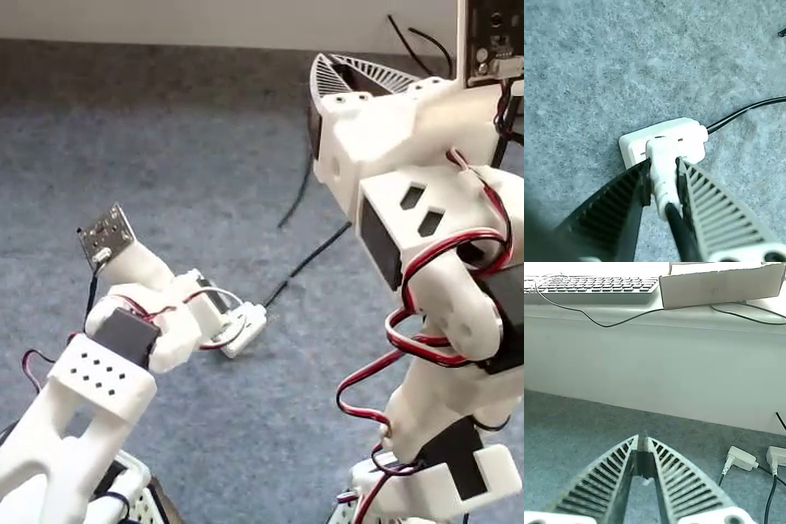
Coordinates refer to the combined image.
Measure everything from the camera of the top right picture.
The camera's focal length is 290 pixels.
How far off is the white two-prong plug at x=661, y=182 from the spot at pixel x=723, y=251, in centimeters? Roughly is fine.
About 4 cm.
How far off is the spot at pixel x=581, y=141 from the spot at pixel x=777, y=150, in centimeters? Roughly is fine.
About 15 cm.
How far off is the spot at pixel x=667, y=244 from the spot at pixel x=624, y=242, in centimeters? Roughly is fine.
About 13 cm.
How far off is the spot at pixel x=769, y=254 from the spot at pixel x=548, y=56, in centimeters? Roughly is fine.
About 14 cm.
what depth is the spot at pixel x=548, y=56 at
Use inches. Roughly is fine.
6 in.
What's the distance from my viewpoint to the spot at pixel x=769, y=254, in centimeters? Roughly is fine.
Roughly 7 cm.
